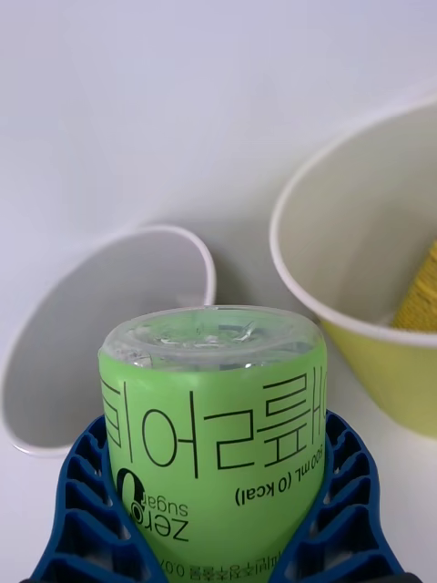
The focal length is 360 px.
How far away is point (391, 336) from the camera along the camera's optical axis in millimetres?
182

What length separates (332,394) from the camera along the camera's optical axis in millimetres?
391

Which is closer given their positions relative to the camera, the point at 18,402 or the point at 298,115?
the point at 298,115

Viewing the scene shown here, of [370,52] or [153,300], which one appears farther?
[153,300]

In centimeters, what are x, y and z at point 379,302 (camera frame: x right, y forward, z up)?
(16.9, 37.2, -1.1)

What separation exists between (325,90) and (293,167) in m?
0.065

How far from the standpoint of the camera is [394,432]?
34.3 cm

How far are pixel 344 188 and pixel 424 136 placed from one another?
2.67 inches

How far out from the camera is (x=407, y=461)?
0.325m

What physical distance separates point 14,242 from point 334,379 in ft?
1.217

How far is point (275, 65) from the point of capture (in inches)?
9.94

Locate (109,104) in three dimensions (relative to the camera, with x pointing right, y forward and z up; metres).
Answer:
(-0.082, 0.272, 0.144)

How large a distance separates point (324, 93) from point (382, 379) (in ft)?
0.680

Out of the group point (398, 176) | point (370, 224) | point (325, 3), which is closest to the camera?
point (325, 3)

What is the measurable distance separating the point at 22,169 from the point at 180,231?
144mm

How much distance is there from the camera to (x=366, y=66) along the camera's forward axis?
9.42 inches

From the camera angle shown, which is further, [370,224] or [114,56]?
[370,224]

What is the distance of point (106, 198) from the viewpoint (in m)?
0.324

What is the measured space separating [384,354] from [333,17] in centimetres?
21.5

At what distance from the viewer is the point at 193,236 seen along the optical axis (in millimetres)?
311

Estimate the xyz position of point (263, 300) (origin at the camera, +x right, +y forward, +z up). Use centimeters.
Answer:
(5.5, 42.9, -0.9)

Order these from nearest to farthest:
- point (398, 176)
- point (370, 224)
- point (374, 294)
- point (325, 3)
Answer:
point (325, 3), point (398, 176), point (370, 224), point (374, 294)

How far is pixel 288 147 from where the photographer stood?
0.285m
